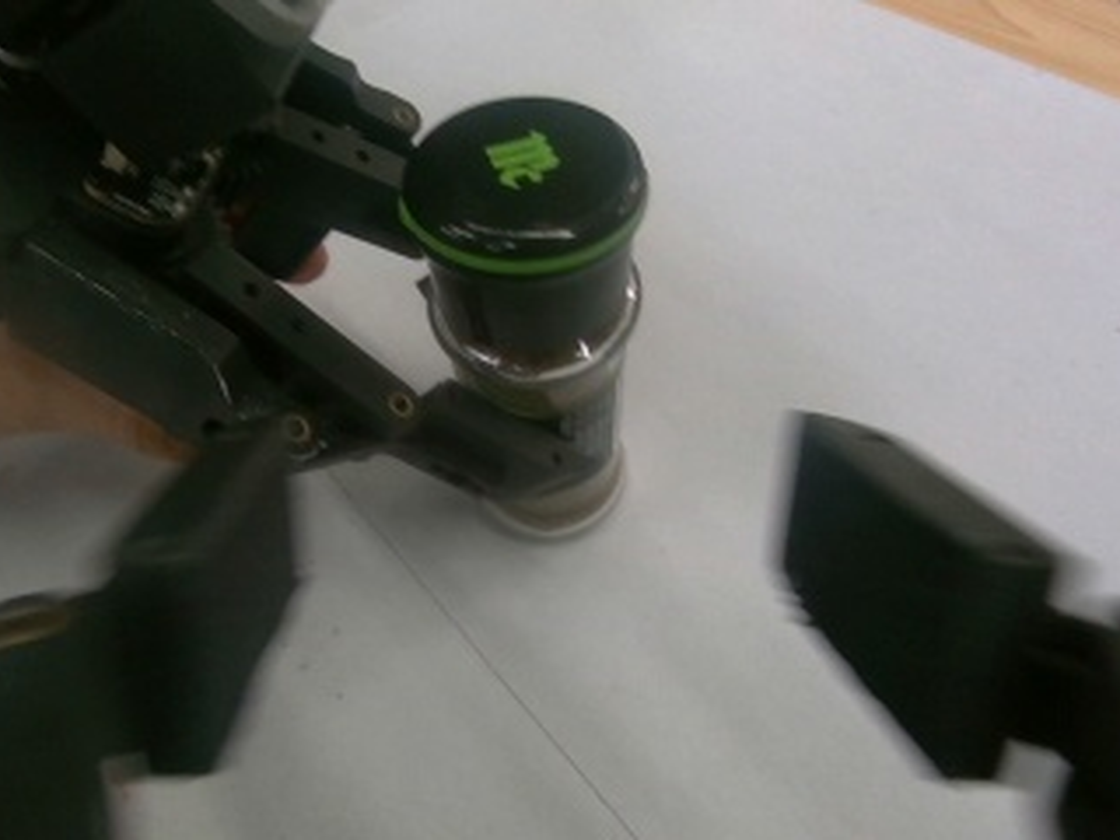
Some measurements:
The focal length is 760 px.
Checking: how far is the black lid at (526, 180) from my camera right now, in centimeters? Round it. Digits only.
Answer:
12
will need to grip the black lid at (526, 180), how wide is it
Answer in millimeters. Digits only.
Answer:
39
